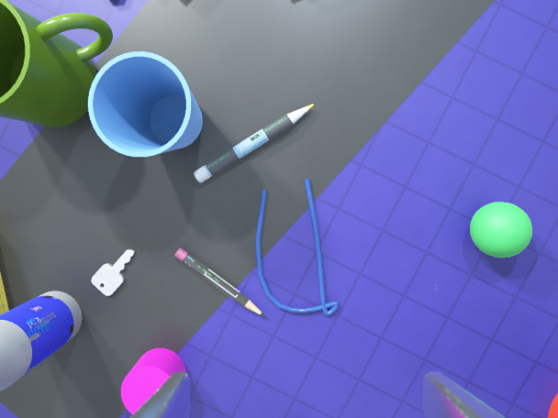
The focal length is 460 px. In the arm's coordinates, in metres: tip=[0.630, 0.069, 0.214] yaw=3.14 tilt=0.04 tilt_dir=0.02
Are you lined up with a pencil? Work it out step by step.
Pencil: at (217, 280)
Where the gripper would land: (294, 252)
Error right in the image ≈ -0.064 m
Error up in the image ≈ -0.023 m
Image right, in the arm's axes = (cos(yaw), sin(yaw)) = (cos(3.14), sin(3.14)) = (-1.000, 0.002)
Image up, in the arm's axes = (-sin(yaw), cos(yaw)) = (-0.002, -1.000)
Move = error right * image right + error up * image up = -0.064 * (-1.000, 0.002) + (-0.023) * (-0.002, -1.000) = (0.064, 0.023) m
New position = tip + move = (0.630, 0.069) + (0.064, 0.023) = (0.694, 0.092) m
Length of the move = sqrt(0.064^2 + 0.023^2) = 0.068 m
Lined up (within 0.02 m)? 0.068 >= 0.02, so no
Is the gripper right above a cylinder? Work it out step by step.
Cylinder: at (149, 376)
Where the gripper would land: (294, 252)
Error right in the image ≈ -0.115 m
Error up in the image ≈ -0.092 m
Image right, in the arm's axes = (cos(yaw), sin(yaw)) = (cos(3.14), sin(3.14)) = (-1.000, 0.002)
Image up, in the arm's axes = (-sin(yaw), cos(yaw)) = (-0.002, -1.000)
Move = error right * image right + error up * image up = -0.115 * (-1.000, 0.002) + (-0.092) * (-0.002, -1.000) = (0.115, 0.092) m
New position = tip + move = (0.630, 0.069) + (0.115, 0.092) = (0.745, 0.161) m
Length of the move = sqrt(0.115^2 + 0.092^2) = 0.147 m
Lined up (within 0.02 m)? 0.147 >= 0.02, so no
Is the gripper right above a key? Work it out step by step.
Key: at (111, 274)
Where the gripper would land: (294, 252)
Error right in the image ≈ -0.155 m
Error up in the image ≈ -0.019 m
Image right, in the arm's axes = (cos(yaw), sin(yaw)) = (cos(3.14), sin(3.14)) = (-1.000, 0.002)
Image up, in the arm's axes = (-sin(yaw), cos(yaw)) = (-0.002, -1.000)
Move = error right * image right + error up * image up = -0.155 * (-1.000, 0.002) + (-0.019) * (-0.002, -1.000) = (0.155, 0.019) m
New position = tip + move = (0.630, 0.069) + (0.155, 0.019) = (0.785, 0.088) m
Length of the move = sqrt(0.155^2 + 0.019^2) = 0.156 m
Lined up (within 0.02 m)? 0.156 >= 0.02, so no
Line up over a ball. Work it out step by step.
Ball: at (501, 229)
Where the gripper would land: (294, 252)
Error right in the image ≈ 0.150 m
Error up in the image ≈ 0.024 m
Image right, in the arm's axes = (cos(yaw), sin(yaw)) = (cos(3.14), sin(3.14)) = (-1.000, 0.002)
Image up, in the arm's axes = (-sin(yaw), cos(yaw)) = (-0.002, -1.000)
Move = error right * image right + error up * image up = 0.150 * (-1.000, 0.002) + 0.024 * (-0.002, -1.000) = (-0.150, -0.024) m
New position = tip + move = (0.630, 0.069) + (-0.150, -0.024) = (0.480, 0.045) m
Length of the move = sqrt((-0.150)^2 + (-0.024)^2) = 0.152 m
Lined up before moving (within 0.02 m)? 0.152 >= 0.02, so no
